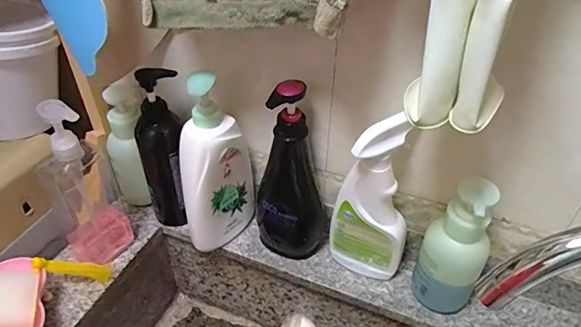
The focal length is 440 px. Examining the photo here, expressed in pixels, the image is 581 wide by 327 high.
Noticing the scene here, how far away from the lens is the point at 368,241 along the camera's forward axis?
59.5cm

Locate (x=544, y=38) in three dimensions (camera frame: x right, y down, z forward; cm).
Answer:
(24.0, -11.8, 41.9)

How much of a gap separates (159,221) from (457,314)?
46.5 cm

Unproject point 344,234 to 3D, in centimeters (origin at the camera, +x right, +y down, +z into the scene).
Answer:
(7.4, 9.7, 60.8)

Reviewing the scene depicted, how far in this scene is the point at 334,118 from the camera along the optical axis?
0.559m

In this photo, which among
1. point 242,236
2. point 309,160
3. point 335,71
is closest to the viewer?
point 335,71

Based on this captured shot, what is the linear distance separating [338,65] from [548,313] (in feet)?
1.445

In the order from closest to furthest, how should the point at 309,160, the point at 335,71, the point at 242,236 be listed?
the point at 335,71 → the point at 309,160 → the point at 242,236

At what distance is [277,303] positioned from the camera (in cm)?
73.4

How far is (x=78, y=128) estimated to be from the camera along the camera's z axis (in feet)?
2.244

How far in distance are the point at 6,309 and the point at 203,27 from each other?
393 millimetres

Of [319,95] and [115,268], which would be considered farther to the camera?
[115,268]

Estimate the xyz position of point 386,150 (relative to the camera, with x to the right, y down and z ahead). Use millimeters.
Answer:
(105, -14, 485)

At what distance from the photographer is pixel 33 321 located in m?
0.534

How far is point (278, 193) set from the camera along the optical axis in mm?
631

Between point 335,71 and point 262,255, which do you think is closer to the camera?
point 335,71

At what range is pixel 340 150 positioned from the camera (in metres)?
0.597

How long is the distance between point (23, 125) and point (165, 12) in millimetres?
361

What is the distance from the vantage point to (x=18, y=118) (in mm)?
657

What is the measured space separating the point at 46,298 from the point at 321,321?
40.2 centimetres

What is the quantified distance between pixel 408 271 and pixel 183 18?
18.01 inches

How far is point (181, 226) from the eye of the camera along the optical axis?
70.6cm

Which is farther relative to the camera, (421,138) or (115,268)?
(115,268)
